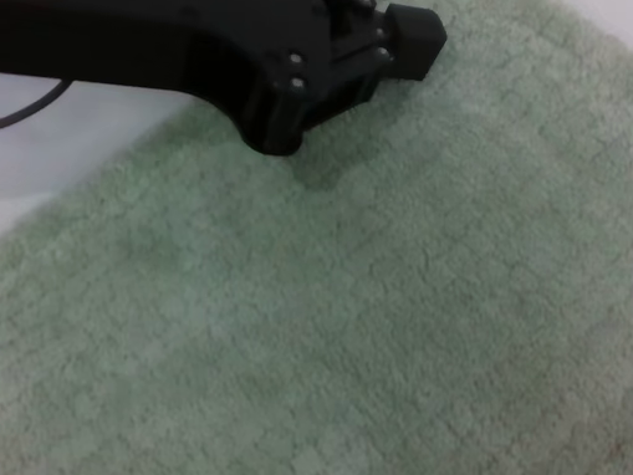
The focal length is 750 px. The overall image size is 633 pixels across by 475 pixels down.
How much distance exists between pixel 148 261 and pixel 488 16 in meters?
0.14

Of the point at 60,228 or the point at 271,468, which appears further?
the point at 60,228

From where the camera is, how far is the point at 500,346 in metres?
0.22

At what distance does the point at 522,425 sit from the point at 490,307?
3.4cm

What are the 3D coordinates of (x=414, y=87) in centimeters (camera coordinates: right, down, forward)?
(3.3, -5.1, 25.7)

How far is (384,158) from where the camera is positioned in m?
0.25

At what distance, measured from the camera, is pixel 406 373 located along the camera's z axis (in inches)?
8.62

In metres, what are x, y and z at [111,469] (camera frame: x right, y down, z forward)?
(-0.058, 0.065, 0.214)

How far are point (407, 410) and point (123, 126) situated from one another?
0.455 ft

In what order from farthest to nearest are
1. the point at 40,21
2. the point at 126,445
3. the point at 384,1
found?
the point at 384,1 > the point at 126,445 > the point at 40,21

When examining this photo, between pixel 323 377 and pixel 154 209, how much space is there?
0.08 meters

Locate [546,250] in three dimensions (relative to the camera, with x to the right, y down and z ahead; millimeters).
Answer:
(69, 4, 231)

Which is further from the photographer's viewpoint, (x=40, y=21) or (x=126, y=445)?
(x=126, y=445)

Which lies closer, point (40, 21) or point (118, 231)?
point (40, 21)

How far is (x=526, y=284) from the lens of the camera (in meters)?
0.23

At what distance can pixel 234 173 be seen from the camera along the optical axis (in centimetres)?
24.9

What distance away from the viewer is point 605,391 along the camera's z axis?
214mm

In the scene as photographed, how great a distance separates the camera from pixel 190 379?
0.22 metres

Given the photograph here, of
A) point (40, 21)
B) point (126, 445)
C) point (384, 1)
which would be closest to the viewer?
point (40, 21)

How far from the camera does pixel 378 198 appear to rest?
0.24 m

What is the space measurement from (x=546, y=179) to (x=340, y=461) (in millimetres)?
108

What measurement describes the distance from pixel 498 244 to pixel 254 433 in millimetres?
92

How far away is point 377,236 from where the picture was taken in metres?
0.24
